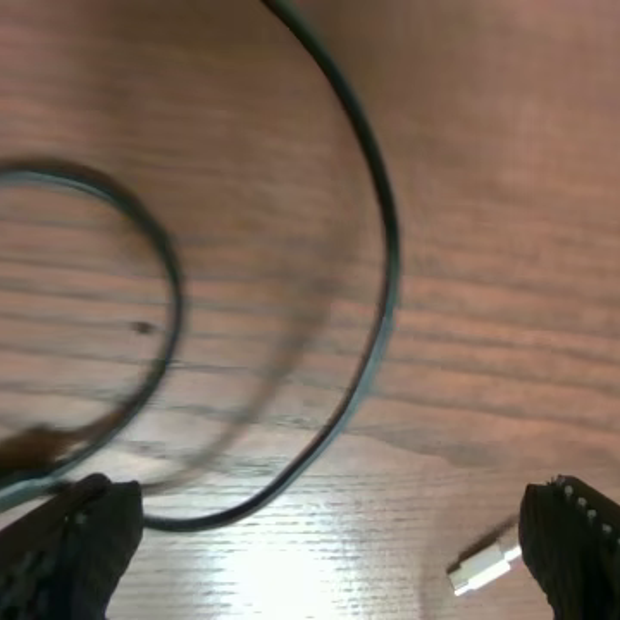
[request] Would you need to slide right to line up with the grey-white connector? True or false?
[reply] true
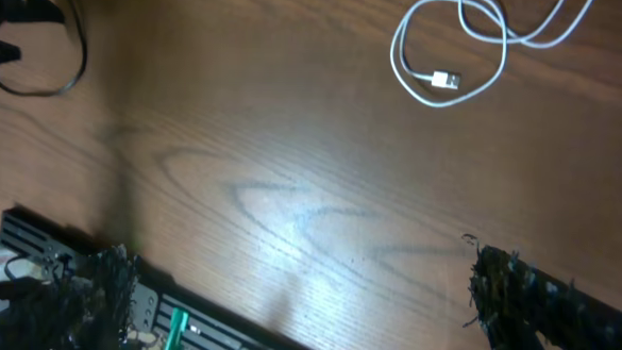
[request] Would you need to slide right to line up with the grey-white connector? True or false?
[reply] true
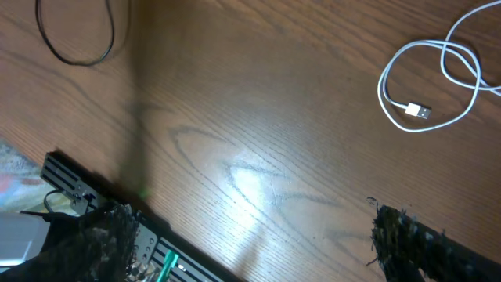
[request] Would you need to slide right to line up with the grey-white connector? True or false?
[reply] true
